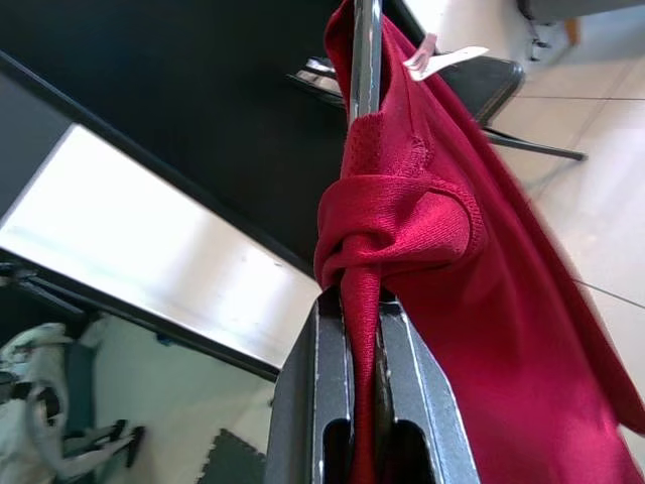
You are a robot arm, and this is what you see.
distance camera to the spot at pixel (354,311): 8.0 cm
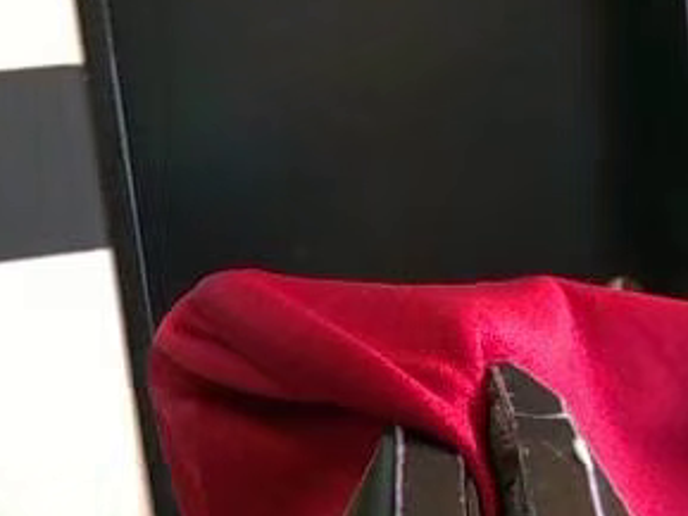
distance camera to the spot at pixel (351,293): 12.8 cm
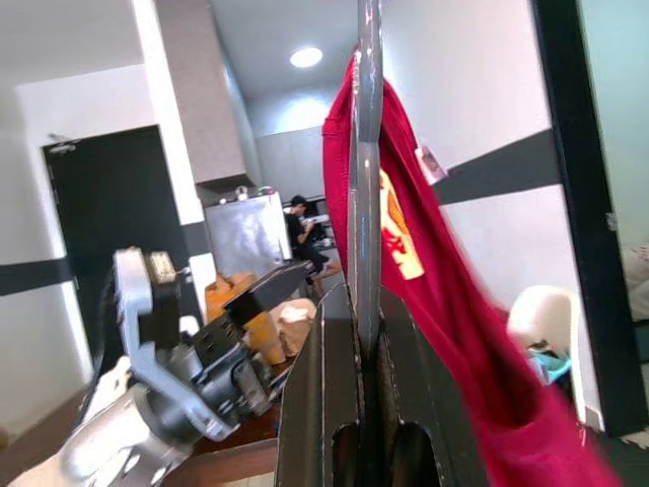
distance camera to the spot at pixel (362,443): 7.0 cm
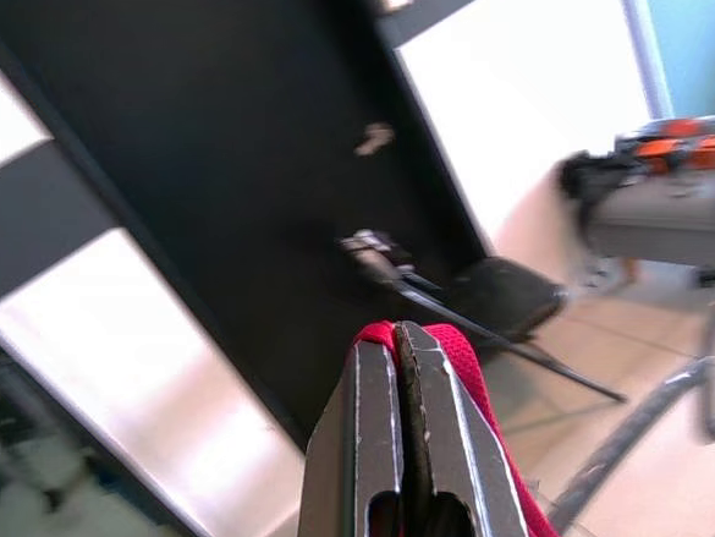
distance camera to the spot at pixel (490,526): 6.2 cm
